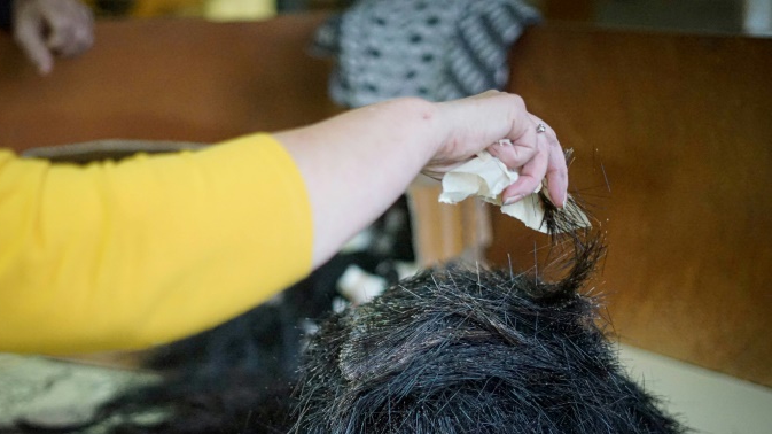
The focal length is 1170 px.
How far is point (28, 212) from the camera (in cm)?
93.5
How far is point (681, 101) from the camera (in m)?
1.450
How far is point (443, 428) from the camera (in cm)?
119.4
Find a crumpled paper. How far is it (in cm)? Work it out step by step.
Position in the image: (491, 188)
Edge pixels: (447, 172), (590, 225)
Apparent size = √((590 − 447)² + (225 − 172)²) = 153 px
Actual size ≈ 15.0 cm
Distance from the camera = focal length × actual size ÷ apparent size = 1170 × 15.0 ÷ 153 = 114.7 cm
